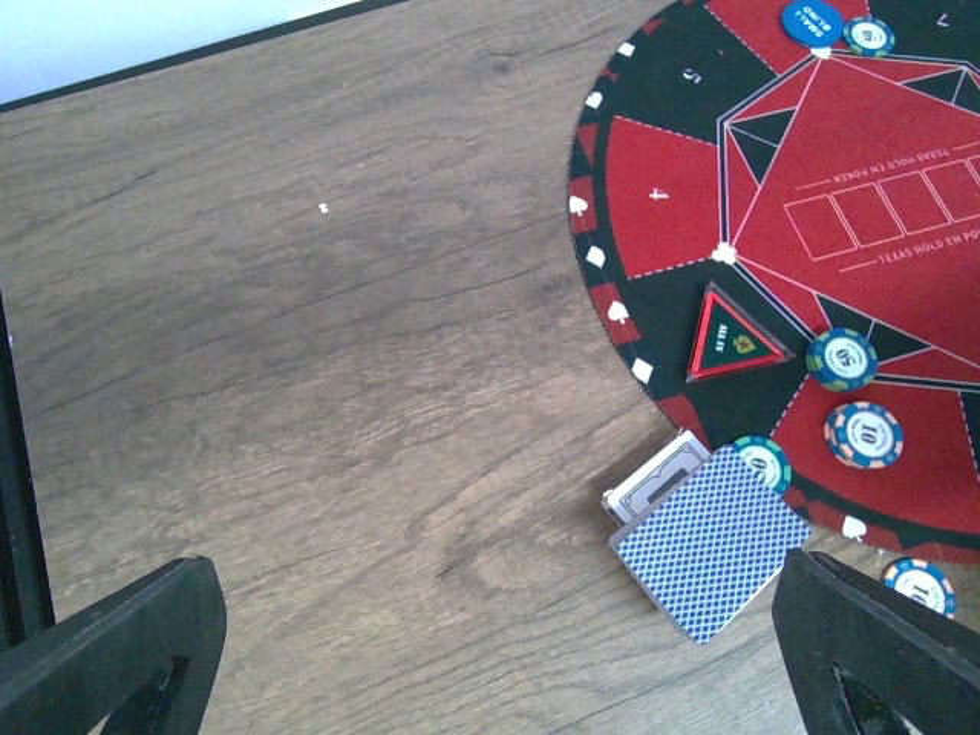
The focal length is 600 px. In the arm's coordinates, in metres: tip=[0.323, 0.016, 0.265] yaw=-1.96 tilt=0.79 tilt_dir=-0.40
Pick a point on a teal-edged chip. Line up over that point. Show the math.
Teal-edged chip: pixel (763, 455)
Where the gripper would land: (497, 593)
Gap right in the image ≈ 0.159 m
Gap up in the image ≈ 0.075 m
Image right, in the arm's axes = (cos(yaw), sin(yaw)) = (cos(-1.96), sin(-1.96)) = (-0.379, -0.925)
Image up, in the arm's axes = (-sin(yaw), cos(yaw)) = (0.925, -0.379)
Move = gap right × image right + gap up × image up = 0.159 × (-0.379, -0.925) + 0.075 × (0.925, -0.379) = (0.009, -0.176) m
New position = tip + move = (0.323, 0.016) + (0.009, -0.176) = (0.332, -0.160) m
Distance to move = √(0.009² + (-0.176)²) = 0.176 m
Lined up already (within 0.02 m)? 0.176 ≥ 0.02, so no
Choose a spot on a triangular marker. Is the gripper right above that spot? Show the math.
Triangular marker: pixel (732, 343)
Where the gripper would land: (497, 593)
Gap right in the image ≈ 0.150 m
Gap up in the image ≈ 0.147 m
Image right, in the arm's axes = (cos(yaw), sin(yaw)) = (cos(-1.96), sin(-1.96)) = (-0.379, -0.925)
Image up, in the arm's axes = (-sin(yaw), cos(yaw)) = (0.925, -0.379)
Move = gap right × image right + gap up × image up = 0.150 × (-0.379, -0.925) + 0.147 × (0.925, -0.379) = (0.079, -0.194) m
New position = tip + move = (0.323, 0.016) + (0.079, -0.194) = (0.402, -0.178) m
Distance to move = √(0.079² + (-0.194)²) = 0.209 m
Lined up (within 0.02 m)? 0.209 ≥ 0.02, so no
